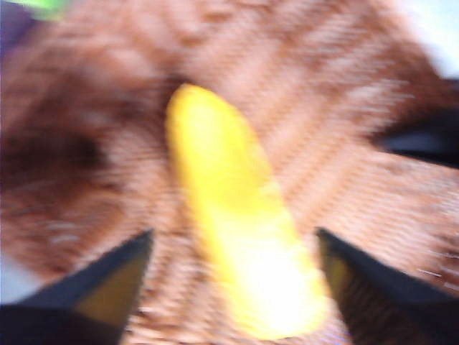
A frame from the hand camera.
<question>Tell me whether the jaws would still fall short of the yellow chunk at <237, 231> once pushed 3 inches along their axis. Yes or no?</question>
<answer>No.</answer>
